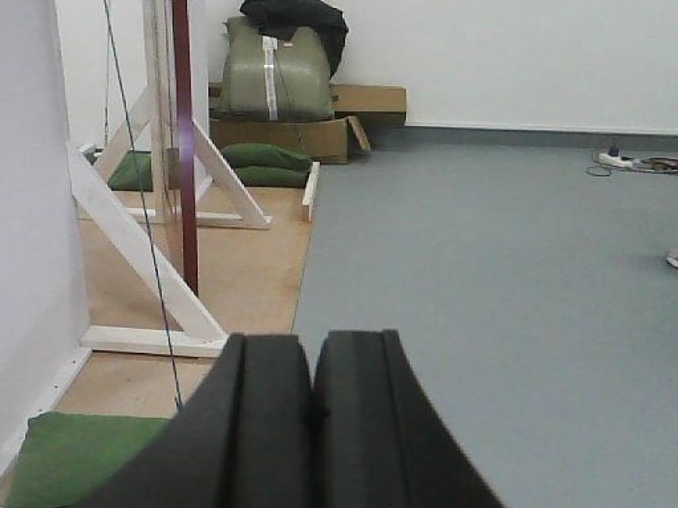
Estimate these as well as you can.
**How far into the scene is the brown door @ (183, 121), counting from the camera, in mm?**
1616 millimetres

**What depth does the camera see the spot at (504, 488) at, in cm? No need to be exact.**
140 centimetres

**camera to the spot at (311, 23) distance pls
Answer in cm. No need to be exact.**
355 centimetres

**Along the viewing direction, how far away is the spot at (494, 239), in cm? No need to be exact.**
266 centimetres

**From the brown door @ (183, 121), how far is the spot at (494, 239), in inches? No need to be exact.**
58 inches

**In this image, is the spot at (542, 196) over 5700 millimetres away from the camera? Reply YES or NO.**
NO

